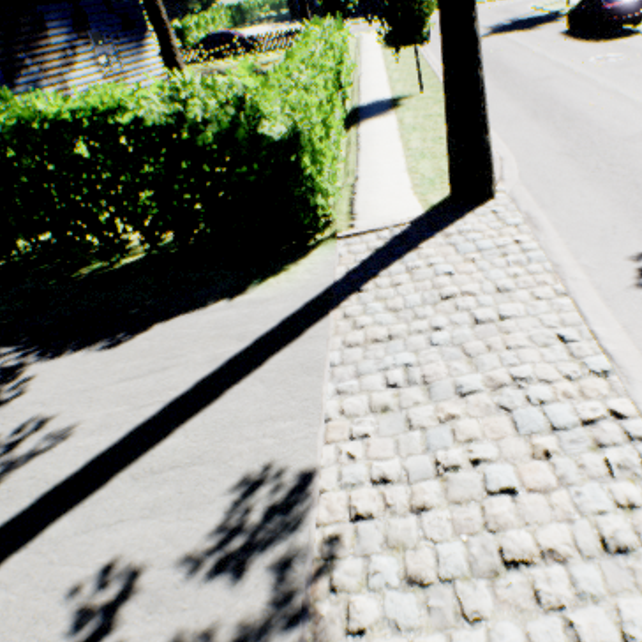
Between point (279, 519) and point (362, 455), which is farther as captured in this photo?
point (362, 455)

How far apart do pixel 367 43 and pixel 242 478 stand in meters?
36.0

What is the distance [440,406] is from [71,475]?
13.2 feet

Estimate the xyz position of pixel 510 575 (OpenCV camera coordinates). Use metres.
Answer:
(1.45, 1.94, 4.03)

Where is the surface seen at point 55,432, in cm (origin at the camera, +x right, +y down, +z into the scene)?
(-310, 137, 721)

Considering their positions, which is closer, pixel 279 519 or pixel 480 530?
pixel 480 530

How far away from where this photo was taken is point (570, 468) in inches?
187

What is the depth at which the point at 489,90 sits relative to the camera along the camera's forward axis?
1889 centimetres

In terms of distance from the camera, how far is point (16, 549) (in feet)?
18.7

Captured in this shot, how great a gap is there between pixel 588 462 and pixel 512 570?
133 centimetres

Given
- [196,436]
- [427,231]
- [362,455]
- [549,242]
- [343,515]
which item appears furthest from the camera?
[427,231]

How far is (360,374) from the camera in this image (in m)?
6.76

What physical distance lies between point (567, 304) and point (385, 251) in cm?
343

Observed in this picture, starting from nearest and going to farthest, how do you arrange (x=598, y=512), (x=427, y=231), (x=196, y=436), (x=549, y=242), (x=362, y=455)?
(x=598, y=512)
(x=362, y=455)
(x=196, y=436)
(x=549, y=242)
(x=427, y=231)

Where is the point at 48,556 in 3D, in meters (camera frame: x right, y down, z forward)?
(-2.46, 2.19, 5.51)

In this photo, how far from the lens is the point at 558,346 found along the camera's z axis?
6269 mm

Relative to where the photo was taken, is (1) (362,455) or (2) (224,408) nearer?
(1) (362,455)

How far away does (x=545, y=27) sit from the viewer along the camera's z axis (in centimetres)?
2960

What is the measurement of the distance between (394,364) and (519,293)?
216 centimetres

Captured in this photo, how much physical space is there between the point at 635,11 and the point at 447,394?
2506 cm

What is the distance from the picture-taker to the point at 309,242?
10.5 meters

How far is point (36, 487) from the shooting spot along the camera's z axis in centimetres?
641

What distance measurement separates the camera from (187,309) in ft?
30.6
